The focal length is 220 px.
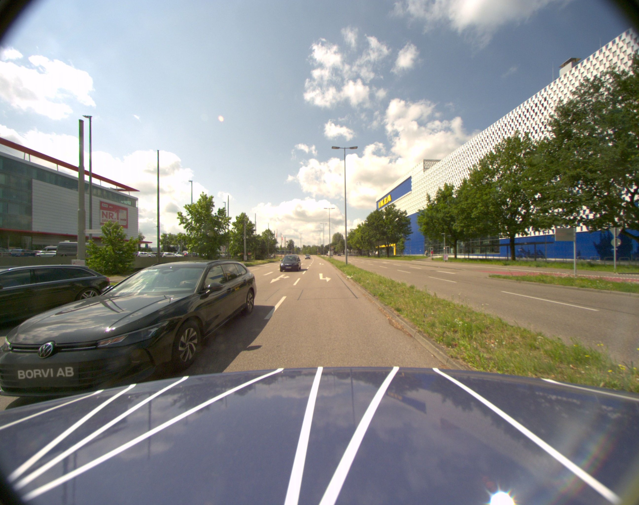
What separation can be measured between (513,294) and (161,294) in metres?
11.8

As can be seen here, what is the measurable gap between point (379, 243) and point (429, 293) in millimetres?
65850

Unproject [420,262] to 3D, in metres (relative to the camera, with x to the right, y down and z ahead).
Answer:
(15.79, 1.26, 35.59)

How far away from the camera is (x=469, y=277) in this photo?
15784 mm

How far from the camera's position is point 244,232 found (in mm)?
46794

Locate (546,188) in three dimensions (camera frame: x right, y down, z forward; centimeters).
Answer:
(2125, -624, 2115)

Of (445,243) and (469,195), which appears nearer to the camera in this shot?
(469,195)

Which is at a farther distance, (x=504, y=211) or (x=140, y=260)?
(x=504, y=211)

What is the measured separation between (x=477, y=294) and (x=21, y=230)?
8631 centimetres

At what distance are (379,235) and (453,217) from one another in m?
23.7

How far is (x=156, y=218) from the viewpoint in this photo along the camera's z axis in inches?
820

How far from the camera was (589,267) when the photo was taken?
20.3m

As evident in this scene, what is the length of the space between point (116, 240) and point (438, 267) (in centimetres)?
3167

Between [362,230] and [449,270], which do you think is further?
[362,230]

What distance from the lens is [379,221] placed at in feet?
204

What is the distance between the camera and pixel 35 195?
58740mm

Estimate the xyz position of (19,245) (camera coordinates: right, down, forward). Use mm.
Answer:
(-78781, -2532, 58635)

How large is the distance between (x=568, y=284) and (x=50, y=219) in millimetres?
101334

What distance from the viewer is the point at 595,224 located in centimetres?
2082

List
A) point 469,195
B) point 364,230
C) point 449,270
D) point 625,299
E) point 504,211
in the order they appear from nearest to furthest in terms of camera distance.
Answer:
1. point 625,299
2. point 449,270
3. point 504,211
4. point 469,195
5. point 364,230

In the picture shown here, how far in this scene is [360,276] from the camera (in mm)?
12292

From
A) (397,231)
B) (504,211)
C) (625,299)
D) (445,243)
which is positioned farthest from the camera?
(397,231)

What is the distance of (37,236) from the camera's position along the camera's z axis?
194 feet
